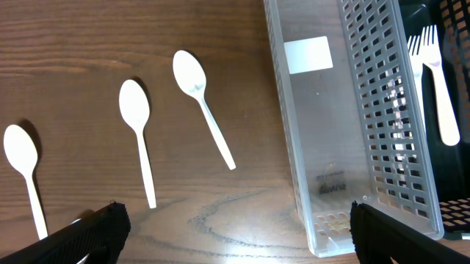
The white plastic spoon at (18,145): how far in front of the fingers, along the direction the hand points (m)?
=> roughly 0.20 metres
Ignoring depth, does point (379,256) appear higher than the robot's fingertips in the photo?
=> no
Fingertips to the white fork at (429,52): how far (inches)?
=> roughly 14 inches
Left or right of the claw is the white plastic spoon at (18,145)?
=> left
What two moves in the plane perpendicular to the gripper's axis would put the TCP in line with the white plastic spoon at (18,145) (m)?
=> left by 0.28 metres / down by 0.08 metres
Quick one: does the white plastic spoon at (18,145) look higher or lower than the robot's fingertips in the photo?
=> higher
